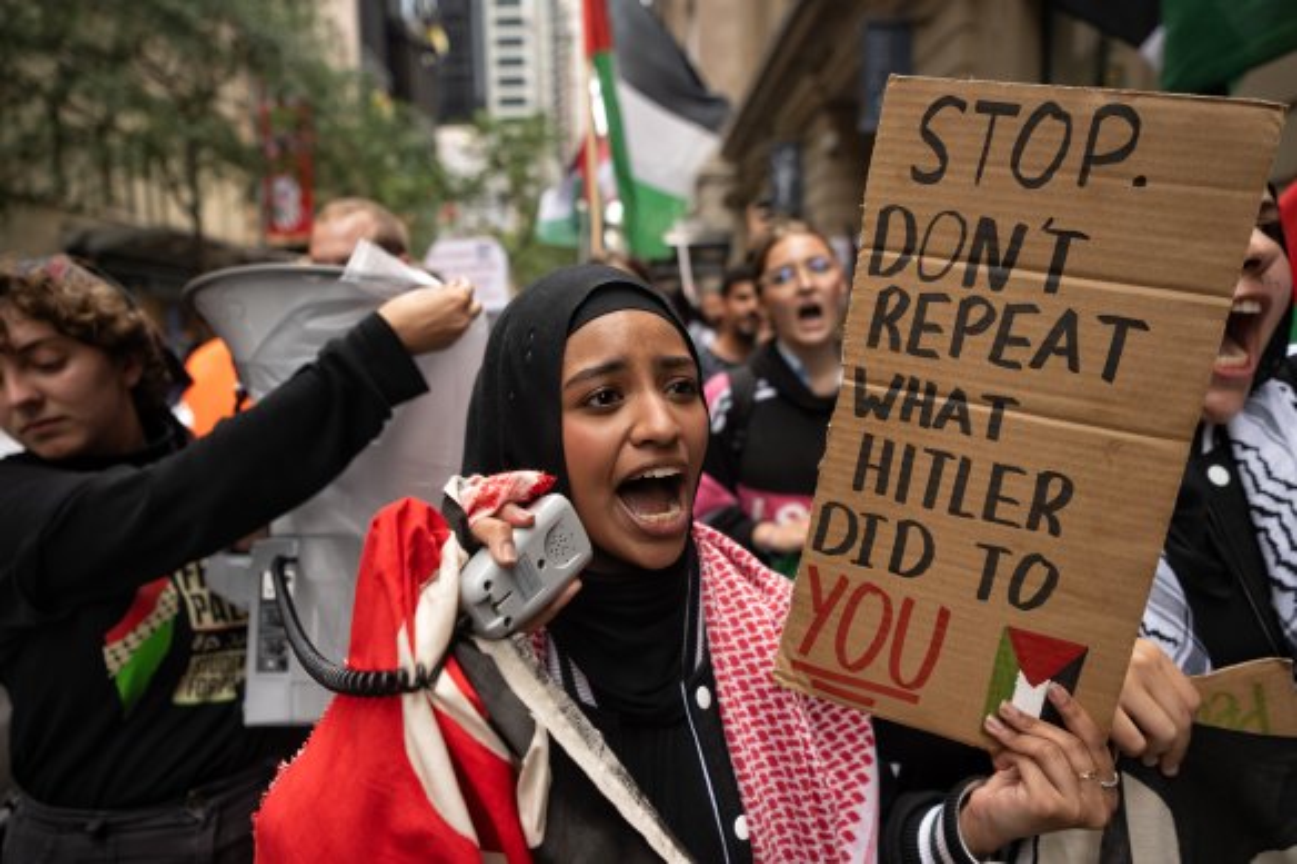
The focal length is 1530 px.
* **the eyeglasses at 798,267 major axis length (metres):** 0.15
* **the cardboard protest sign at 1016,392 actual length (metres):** 0.61
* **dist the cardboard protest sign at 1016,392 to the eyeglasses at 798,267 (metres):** 1.83
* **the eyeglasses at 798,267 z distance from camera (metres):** 3.21
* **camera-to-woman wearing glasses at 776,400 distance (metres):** 2.93
